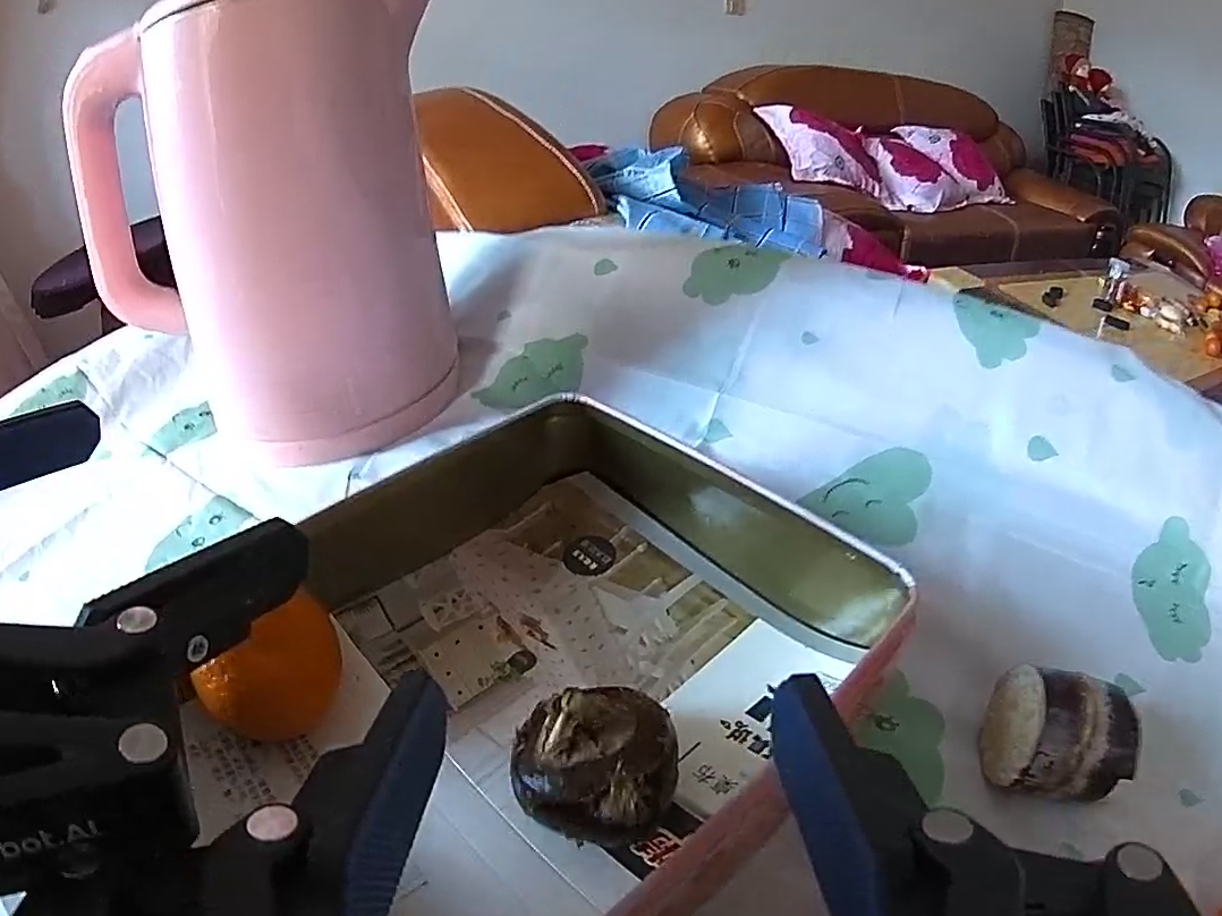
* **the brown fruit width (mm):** 42
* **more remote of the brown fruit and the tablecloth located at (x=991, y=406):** tablecloth
